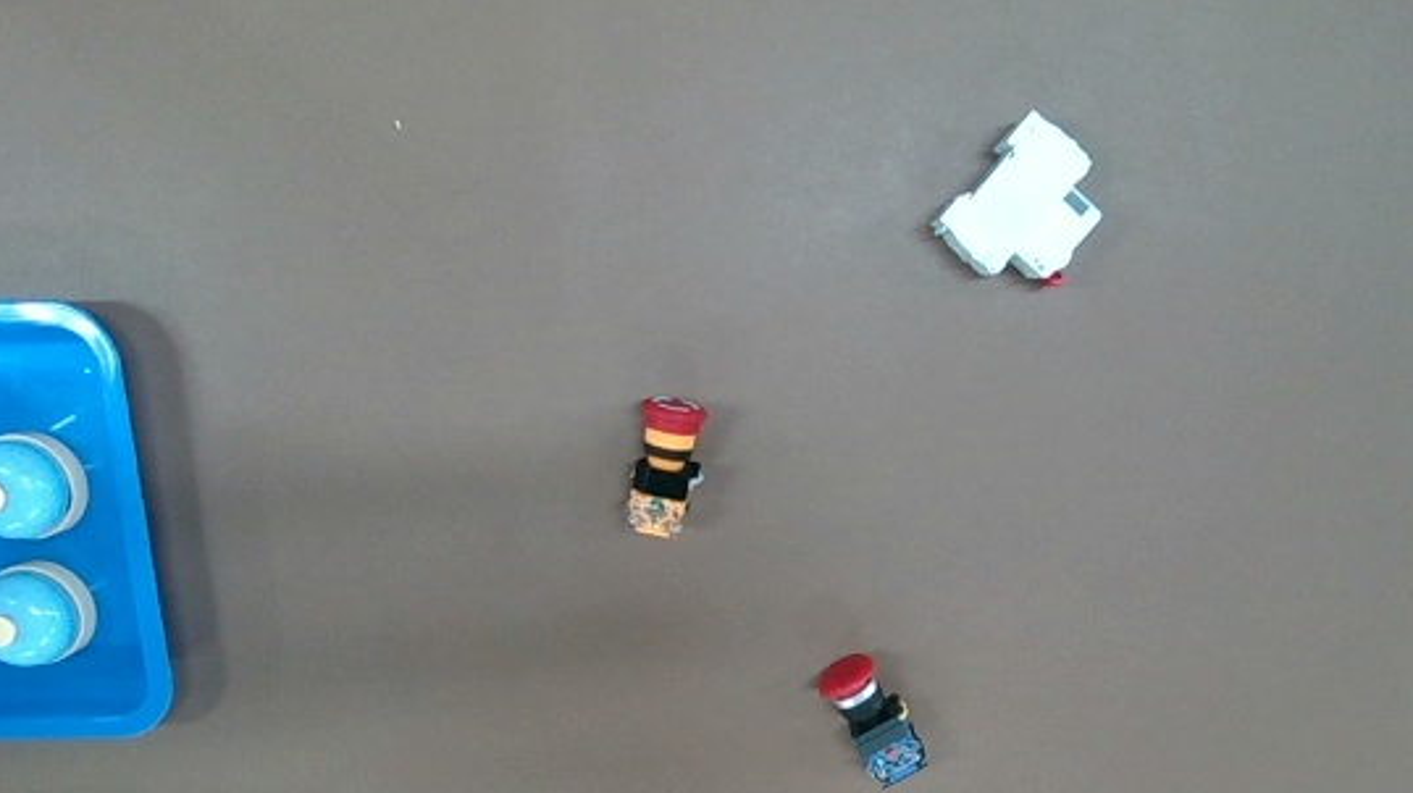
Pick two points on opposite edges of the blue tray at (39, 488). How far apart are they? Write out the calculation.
Real size ≈ 26.5 cm
Edge pixels: (39, 303), (39, 736)
Size in pixels = 736 - 303 = 433 px
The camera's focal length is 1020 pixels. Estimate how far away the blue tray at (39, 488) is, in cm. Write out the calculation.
Distance from the camera = focal length * real size / size in pixels = 1020 * 26.5 / 433 = 62.4 cm
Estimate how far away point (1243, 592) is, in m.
0.625
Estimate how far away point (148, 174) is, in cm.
57.4
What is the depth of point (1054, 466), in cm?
60.8
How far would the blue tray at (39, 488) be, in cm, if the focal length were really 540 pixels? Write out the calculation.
Distance from the camera = focal length * real size / size in pixels = 540 * 26.5 / 433 = 33.0 cm
